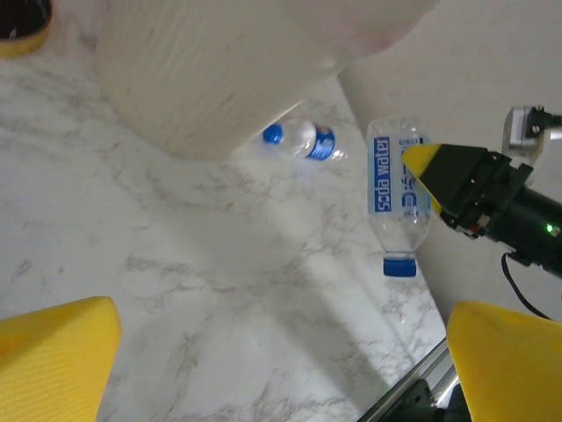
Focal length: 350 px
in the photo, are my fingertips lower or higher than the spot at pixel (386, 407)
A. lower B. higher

B

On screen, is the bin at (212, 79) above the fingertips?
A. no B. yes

B

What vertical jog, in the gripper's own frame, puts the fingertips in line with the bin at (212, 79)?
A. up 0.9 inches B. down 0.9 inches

A

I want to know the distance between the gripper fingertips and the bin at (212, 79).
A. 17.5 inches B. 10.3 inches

B

